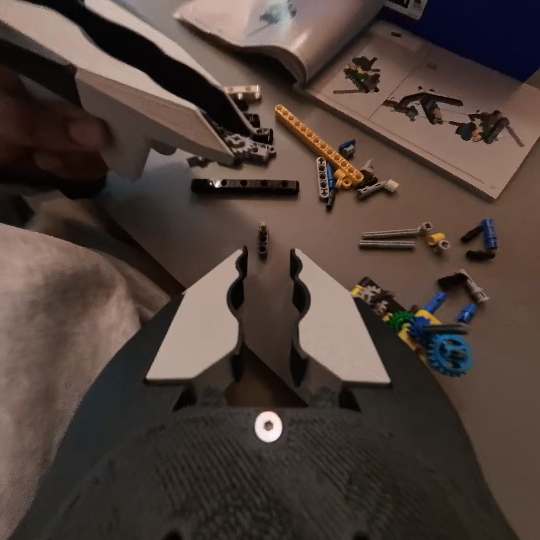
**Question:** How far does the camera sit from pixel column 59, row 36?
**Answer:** About 8.9 cm.

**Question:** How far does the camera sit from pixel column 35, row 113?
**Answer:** About 10.4 cm.

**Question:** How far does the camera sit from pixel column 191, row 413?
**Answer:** About 5.2 cm.

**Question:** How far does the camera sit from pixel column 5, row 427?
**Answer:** About 7.2 cm.

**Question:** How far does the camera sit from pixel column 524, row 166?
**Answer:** About 18.4 cm.

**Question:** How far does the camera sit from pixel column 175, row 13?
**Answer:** About 25.5 cm.

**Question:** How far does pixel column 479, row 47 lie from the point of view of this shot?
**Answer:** About 20.5 cm.

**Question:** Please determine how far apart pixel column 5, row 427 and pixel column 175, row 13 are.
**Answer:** About 38.6 cm.

